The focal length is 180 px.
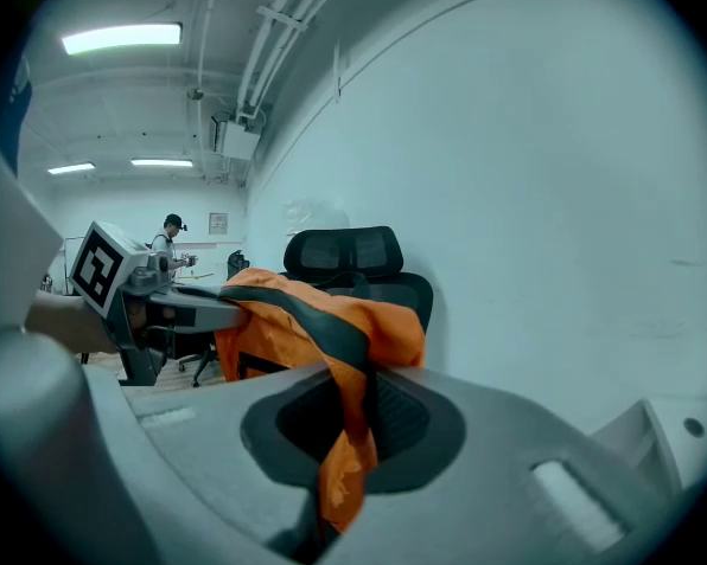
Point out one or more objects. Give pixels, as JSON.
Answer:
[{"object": "bag", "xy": [330, 316]}]

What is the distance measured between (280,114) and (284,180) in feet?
4.318

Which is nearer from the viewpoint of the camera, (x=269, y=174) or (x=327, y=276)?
(x=327, y=276)

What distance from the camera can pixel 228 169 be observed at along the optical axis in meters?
3.167

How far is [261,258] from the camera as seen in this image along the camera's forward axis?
2.494 metres

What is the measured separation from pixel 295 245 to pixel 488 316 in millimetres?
607

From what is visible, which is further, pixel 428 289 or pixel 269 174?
pixel 269 174

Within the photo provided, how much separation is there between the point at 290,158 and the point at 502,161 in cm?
177.1

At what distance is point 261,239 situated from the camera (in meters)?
2.437

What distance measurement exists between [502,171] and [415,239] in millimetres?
337

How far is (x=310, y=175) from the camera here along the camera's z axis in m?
1.153

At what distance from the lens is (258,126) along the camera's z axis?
6.296ft

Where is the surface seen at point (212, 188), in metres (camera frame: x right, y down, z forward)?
(-3.514, -2.275, 3.444)

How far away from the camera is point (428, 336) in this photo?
57.3cm

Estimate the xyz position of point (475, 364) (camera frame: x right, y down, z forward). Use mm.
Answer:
(359, 249, 450)

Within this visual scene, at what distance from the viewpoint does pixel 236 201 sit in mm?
3875

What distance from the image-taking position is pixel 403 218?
0.610 m

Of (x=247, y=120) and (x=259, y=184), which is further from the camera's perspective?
(x=259, y=184)
